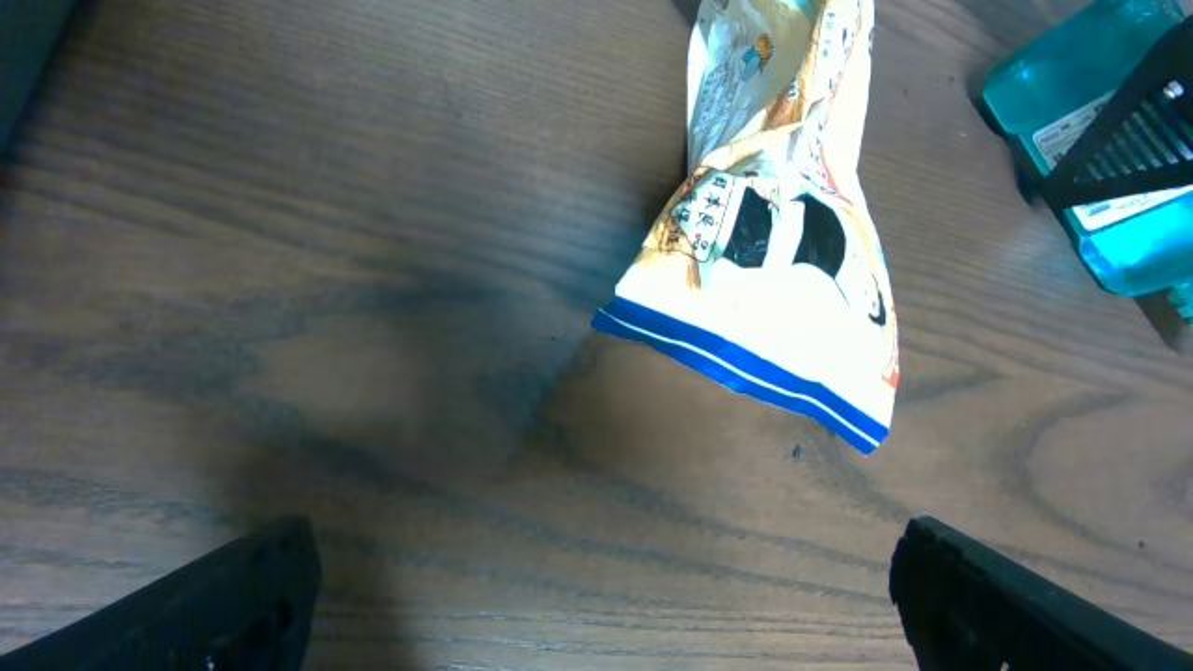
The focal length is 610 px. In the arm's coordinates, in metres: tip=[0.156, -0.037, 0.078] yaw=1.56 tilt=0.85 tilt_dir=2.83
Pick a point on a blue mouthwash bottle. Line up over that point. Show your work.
Blue mouthwash bottle: at (1050, 86)
Where the gripper would land: (499, 551)
Error right in the picture ~ 0.246 m
Error up in the picture ~ 0.212 m
Picture right, in the arm's axes = (cos(yaw), sin(yaw)) = (cos(1.56), sin(1.56)) = (0.011, 1.000)
Picture up, in the arm's axes = (-sin(yaw), cos(yaw)) = (-1.000, 0.011)
Move = error right * picture right + error up * picture up = 0.246 * (0.011, 1.000) + 0.212 * (-1.000, 0.011) = (-0.209, 0.248) m
New position = tip + move = (0.156, -0.037) + (-0.209, 0.248) = (-0.053, 0.211) m
Length of the move = sqrt((-0.209)**2 + 0.248**2) = 0.324 m
Lined up already (within 0.02 m)? 0.324 >= 0.02, so no
